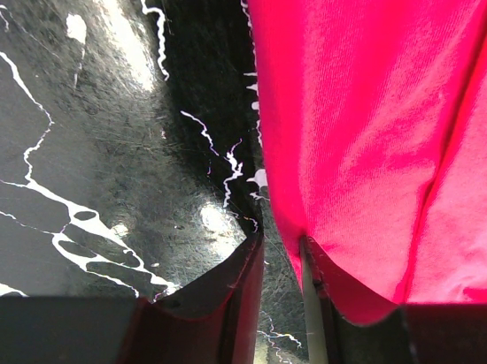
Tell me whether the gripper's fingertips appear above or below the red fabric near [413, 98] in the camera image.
below

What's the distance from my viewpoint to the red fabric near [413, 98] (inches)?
4.4

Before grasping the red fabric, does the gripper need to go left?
no

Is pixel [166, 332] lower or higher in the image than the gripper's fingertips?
lower

